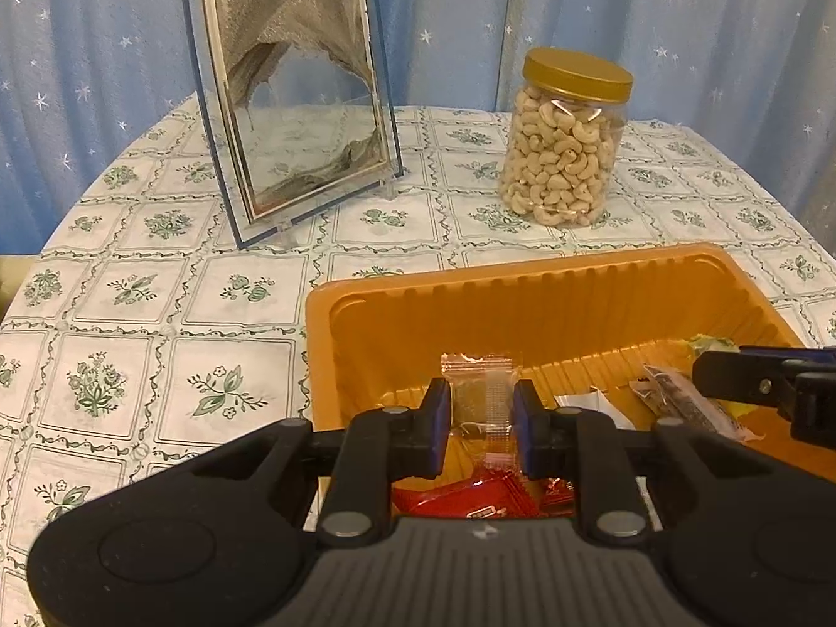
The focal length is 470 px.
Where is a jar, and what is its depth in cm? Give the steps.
Position in the image: (563, 149)
Edges: (510, 127), (617, 150)
Size in pixels = sqrt((617 - 510)^2 + (150 - 127)^2) = 109 px
Actual size ≈ 9.2 cm
Distance = focal length * actual size / size in pixels = 470 * 9.2 / 109 = 39.7 cm
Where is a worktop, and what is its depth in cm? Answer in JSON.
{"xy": [183, 319], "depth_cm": 26.7}
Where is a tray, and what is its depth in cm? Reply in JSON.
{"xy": [622, 268], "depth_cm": 27.1}
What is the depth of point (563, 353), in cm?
28.7
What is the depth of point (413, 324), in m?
0.244
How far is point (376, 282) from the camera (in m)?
0.234
